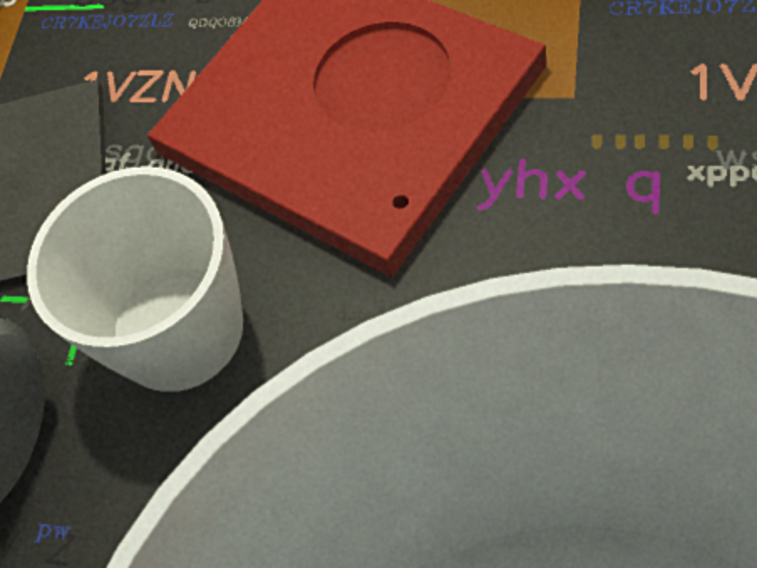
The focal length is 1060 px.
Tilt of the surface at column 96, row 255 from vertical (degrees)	9
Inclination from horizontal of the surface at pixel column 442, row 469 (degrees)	89
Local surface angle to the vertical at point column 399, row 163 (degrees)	90
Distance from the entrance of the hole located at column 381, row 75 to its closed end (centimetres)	0.4
